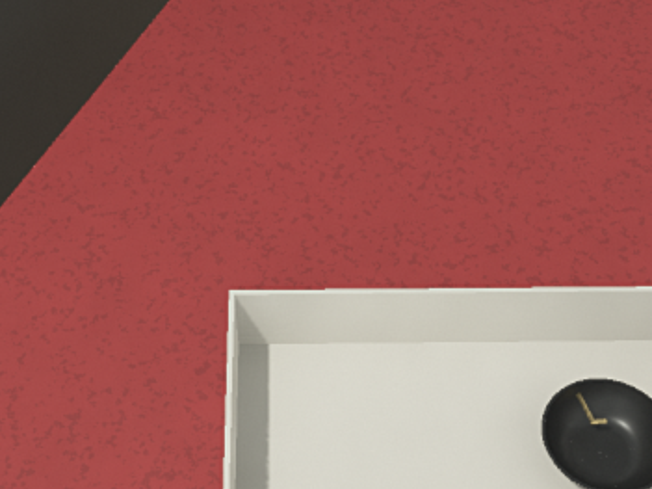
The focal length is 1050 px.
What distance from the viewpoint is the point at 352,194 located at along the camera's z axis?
1.015 metres

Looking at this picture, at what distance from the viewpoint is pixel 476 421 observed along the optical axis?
857mm

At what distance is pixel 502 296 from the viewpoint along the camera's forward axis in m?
0.856

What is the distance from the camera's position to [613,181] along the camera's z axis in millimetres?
1033

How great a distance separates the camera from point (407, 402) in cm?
86.7

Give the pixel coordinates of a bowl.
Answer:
(612,445)

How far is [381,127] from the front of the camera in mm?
1072

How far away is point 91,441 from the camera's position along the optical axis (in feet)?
2.756

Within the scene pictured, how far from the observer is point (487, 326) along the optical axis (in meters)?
0.889
